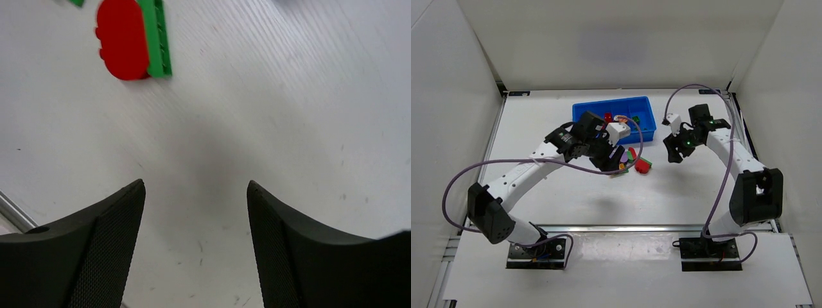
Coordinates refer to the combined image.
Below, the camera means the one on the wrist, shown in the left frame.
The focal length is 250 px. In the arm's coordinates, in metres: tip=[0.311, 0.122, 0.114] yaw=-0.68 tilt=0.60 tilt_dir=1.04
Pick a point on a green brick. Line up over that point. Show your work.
Green brick: at (157, 38)
Where the gripper would land: (210, 144)
Gap right in the picture: about -0.038 m
Gap up in the picture: about 0.091 m
Picture right, in the arm's axes = (cos(yaw), sin(yaw)) = (cos(-0.68), sin(-0.68)) = (0.778, -0.629)
Picture up, in the arm's axes = (-sin(yaw), cos(yaw)) = (0.629, 0.778)
Move = gap right * picture right + gap up * picture up = -0.038 * (0.778, -0.629) + 0.091 * (0.629, 0.778) = (0.028, 0.095) m
Target = tip + move = (0.311, 0.122) + (0.028, 0.095) = (0.339, 0.217) m
Distance to move = sqrt(0.028^2 + 0.095^2) = 0.099 m
Lined up to begin with (within 0.02 m)? 0.099 >= 0.02, so no
